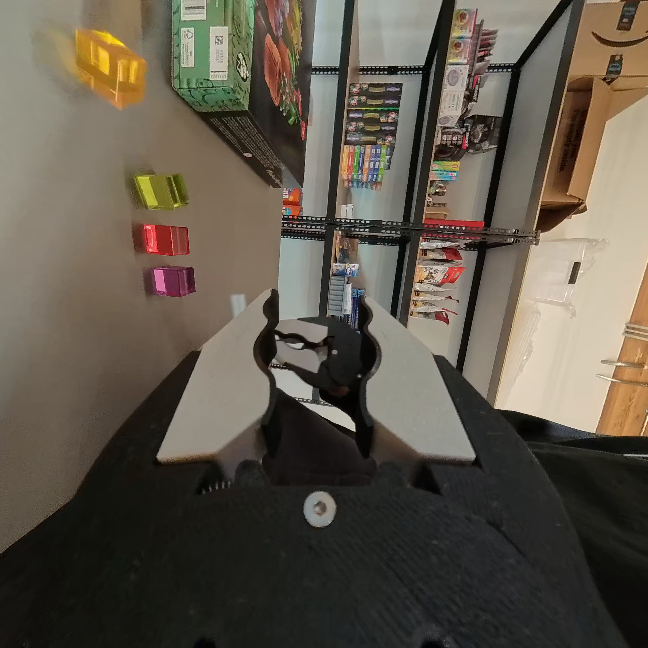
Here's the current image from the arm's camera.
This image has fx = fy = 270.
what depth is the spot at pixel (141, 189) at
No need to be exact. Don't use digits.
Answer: twenty-two centimetres
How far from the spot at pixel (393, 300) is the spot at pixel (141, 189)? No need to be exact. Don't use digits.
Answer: two hundred twenty-one centimetres
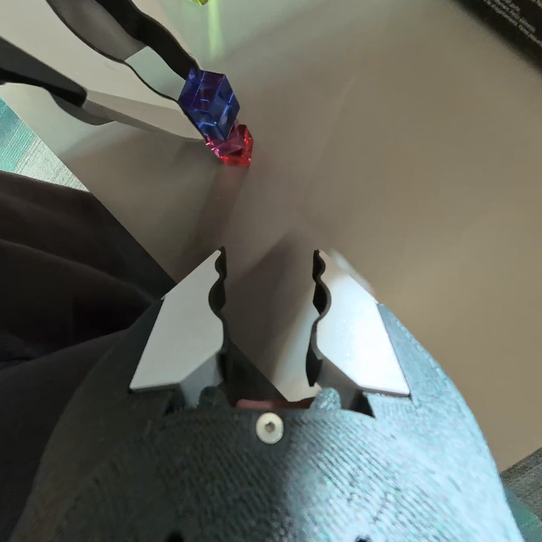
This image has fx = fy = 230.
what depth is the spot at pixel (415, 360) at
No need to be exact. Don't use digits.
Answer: seven centimetres
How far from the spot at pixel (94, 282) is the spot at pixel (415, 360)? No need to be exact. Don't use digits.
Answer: twenty-three centimetres
